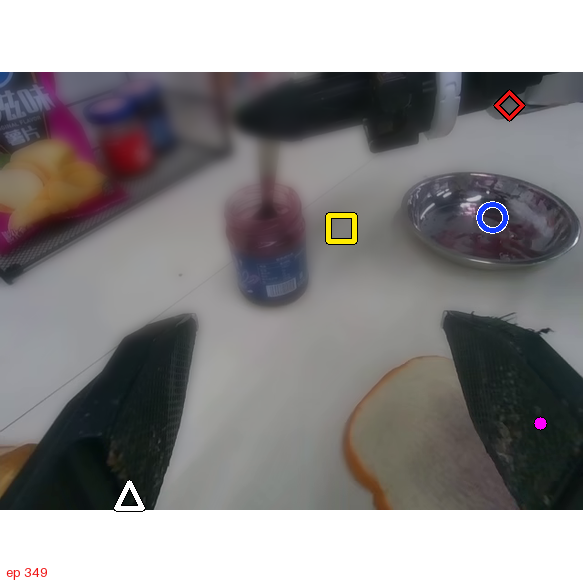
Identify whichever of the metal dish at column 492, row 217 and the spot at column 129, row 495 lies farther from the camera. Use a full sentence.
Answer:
From the camera's viewpoint, the farther of the metal dish at column 492, row 217 and the spot at column 129, row 495 is the metal dish at column 492, row 217.
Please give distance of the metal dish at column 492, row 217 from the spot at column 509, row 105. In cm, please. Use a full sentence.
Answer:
Between the metal dish at column 492, row 217 and the spot at column 509, row 105, the distance is 15.6 centimetres.
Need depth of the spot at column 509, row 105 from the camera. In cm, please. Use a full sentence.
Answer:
Along the camera's viewing axis, the spot at column 509, row 105 is 19.5 centimetres out.
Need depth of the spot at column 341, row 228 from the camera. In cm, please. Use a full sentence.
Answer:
The camera depth at the spot at column 341, row 228 is 35.1 centimetres.
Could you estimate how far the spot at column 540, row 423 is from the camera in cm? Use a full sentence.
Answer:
From where the picture was taken, the spot at column 540, row 423 is about 6.3 centimetres away.
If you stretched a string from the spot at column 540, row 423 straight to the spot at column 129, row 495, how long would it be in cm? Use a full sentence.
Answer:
The spot at column 540, row 423 and the spot at column 129, row 495 sit about 7.3 centimetres from each other.
